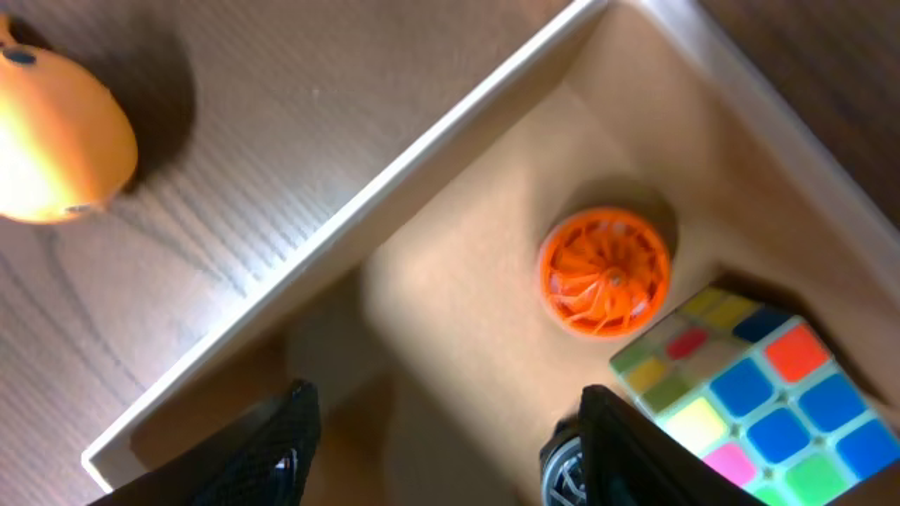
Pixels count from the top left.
Question: How far must the end effector travel sideways and vertically to aim directly at the yellow plush duck?
a. right 139 mm and up 42 mm
b. left 139 mm and up 42 mm
c. left 139 mm and down 42 mm
d. right 139 mm and down 42 mm
Answer: b.

Question: From the camera, how far is the yellow plush duck?
a. 113 mm
b. 165 mm
Answer: b.

